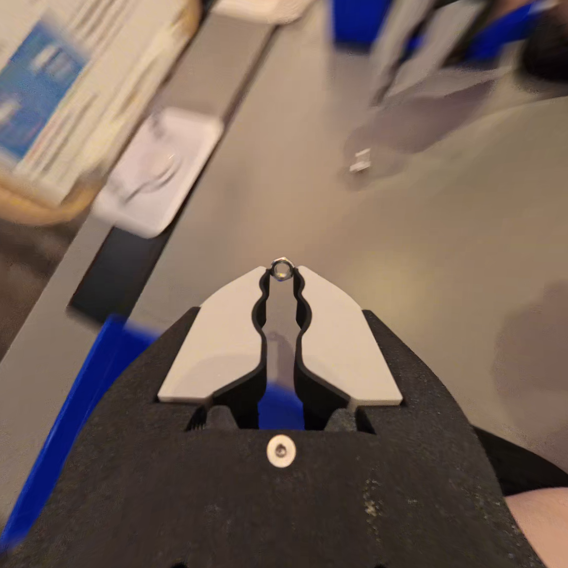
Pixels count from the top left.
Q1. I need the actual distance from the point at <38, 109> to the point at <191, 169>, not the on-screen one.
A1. ~201 mm

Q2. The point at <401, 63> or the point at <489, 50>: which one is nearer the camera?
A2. Going with the point at <401, 63>.

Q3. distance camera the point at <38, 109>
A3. The camera is 222 mm from the point at <38, 109>.

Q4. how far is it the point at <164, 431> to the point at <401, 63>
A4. About 349 mm.

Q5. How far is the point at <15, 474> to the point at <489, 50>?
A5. Approximately 911 mm.

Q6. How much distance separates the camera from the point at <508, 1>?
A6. Roughly 211 mm from the viewpoint.

